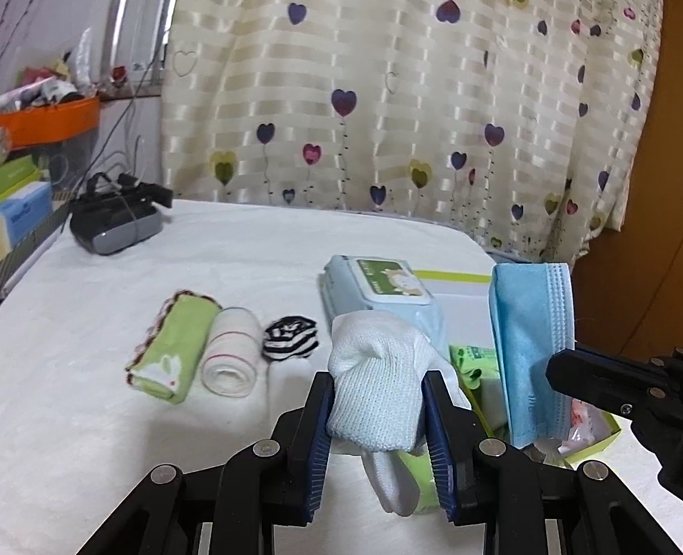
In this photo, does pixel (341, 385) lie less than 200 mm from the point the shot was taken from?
Yes
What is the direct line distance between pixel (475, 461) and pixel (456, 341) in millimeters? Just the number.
317
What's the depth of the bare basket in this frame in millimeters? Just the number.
Not in frame
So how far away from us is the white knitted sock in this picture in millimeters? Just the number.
99
